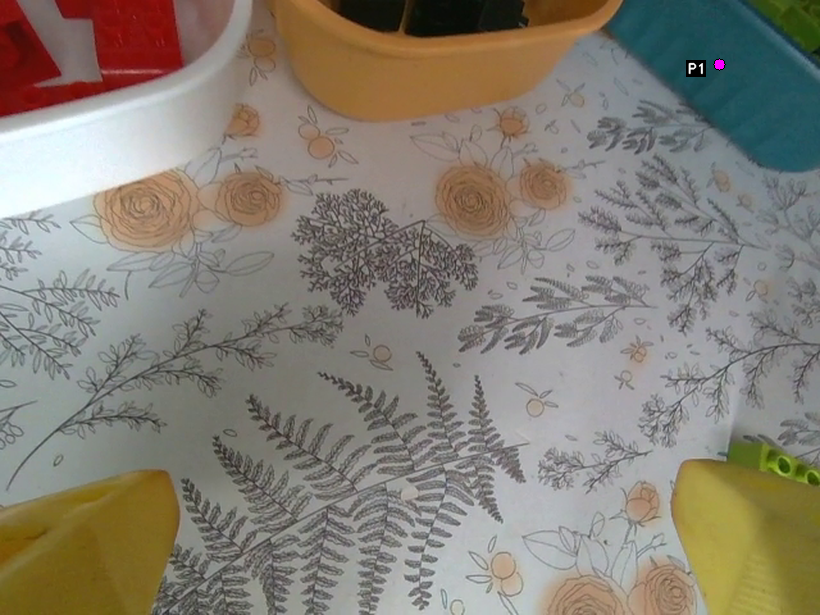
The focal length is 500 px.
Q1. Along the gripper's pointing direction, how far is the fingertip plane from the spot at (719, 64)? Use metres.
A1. 0.229

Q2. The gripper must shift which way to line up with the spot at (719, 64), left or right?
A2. right

